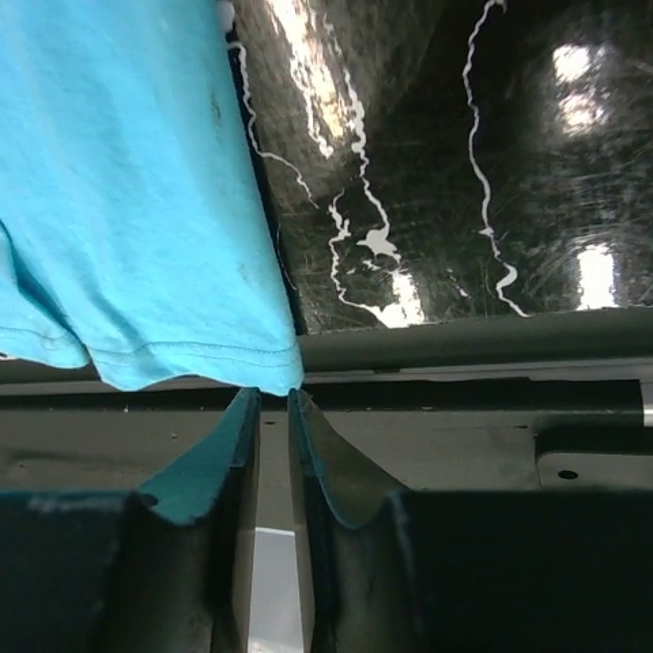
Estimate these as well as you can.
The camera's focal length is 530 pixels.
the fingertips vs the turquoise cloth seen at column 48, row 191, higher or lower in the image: lower
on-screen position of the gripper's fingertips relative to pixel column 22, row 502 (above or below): above
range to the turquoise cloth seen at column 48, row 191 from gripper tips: 9.9 cm
